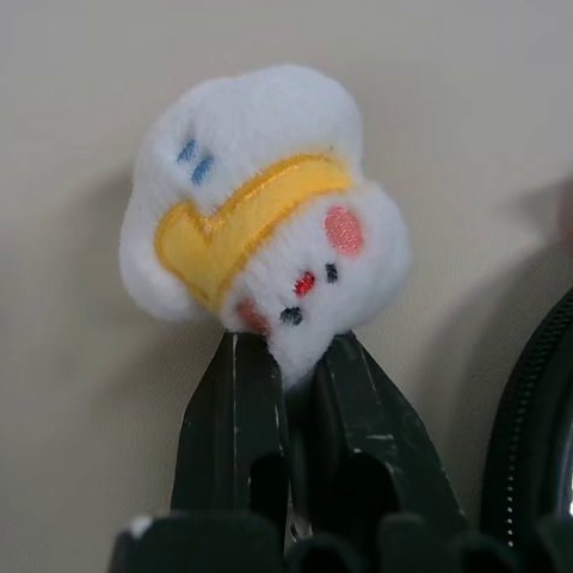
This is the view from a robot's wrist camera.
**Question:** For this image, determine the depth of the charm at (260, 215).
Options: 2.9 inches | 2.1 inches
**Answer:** 2.9 inches

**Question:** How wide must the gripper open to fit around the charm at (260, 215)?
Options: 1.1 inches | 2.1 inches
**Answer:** 2.1 inches

